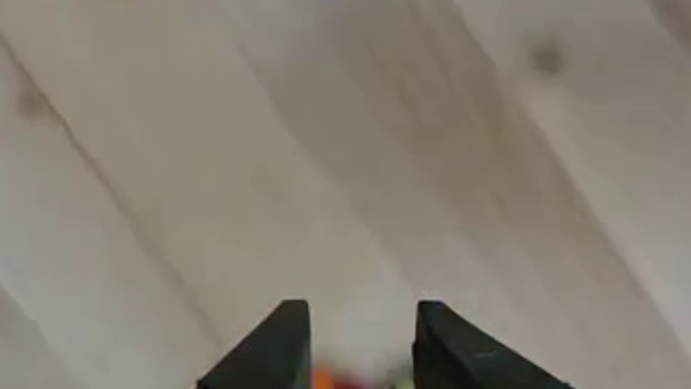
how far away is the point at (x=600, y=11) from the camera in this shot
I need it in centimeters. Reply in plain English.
13.8 cm.
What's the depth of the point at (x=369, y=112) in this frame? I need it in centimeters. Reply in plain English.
Estimated at 14.8 cm.
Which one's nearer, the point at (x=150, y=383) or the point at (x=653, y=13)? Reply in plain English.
The point at (x=653, y=13) is the nearer one.
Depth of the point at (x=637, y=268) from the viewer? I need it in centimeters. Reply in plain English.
14.9 cm, roughly.
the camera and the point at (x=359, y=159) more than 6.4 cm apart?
yes
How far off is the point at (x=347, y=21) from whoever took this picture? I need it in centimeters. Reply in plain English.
I'd estimate 14.4 cm.
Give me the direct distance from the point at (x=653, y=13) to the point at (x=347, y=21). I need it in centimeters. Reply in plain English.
That's roughly 6.2 cm.
